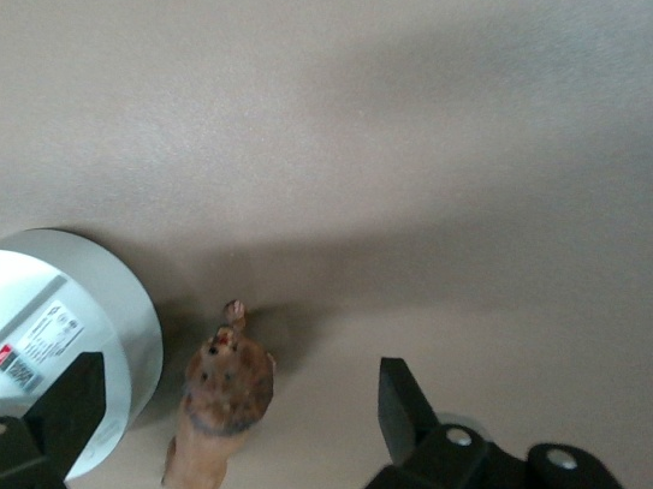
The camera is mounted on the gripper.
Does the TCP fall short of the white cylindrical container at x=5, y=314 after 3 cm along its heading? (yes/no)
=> Yes
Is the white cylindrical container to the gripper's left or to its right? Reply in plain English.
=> Should be left.
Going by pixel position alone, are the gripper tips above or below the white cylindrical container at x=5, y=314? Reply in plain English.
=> In the photo, the gripper tips are below the white cylindrical container at x=5, y=314.
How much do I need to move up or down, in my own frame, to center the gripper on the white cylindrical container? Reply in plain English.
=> 1.0 cm up.
